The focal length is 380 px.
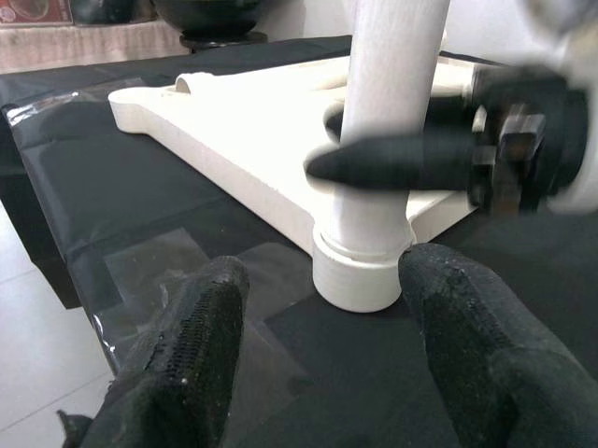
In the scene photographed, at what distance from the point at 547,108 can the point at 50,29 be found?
120.4 cm

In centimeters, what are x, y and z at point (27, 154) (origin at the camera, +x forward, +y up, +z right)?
(36.2, 6.5, -26.2)

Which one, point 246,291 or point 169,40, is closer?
point 246,291

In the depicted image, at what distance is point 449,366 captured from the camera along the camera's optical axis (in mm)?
75

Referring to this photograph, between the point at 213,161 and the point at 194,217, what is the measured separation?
0.052 metres

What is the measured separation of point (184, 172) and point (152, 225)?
84mm

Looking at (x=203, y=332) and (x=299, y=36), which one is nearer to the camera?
(x=203, y=332)

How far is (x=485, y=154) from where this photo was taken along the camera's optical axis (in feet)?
0.459

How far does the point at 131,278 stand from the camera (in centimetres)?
23.6

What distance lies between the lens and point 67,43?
3.288ft

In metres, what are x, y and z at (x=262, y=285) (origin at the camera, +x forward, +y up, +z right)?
(0.234, -0.039, -0.024)

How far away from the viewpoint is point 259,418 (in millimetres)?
169

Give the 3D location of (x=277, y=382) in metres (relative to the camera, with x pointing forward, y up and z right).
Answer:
(0.182, -0.077, -0.012)

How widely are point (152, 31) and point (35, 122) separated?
2.785 ft

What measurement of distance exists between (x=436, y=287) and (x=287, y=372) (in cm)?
12.7

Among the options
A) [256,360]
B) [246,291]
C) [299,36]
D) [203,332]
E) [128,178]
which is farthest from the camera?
[299,36]

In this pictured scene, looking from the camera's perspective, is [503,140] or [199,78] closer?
[503,140]

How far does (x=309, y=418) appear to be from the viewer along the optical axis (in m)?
0.170

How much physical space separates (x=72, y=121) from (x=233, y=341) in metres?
0.425

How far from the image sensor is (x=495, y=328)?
0.064 meters

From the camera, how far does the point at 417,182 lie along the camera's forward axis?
0.469ft

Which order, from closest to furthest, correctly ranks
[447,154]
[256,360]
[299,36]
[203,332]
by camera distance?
[203,332] < [447,154] < [256,360] < [299,36]

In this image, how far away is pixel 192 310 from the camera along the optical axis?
7.2 cm
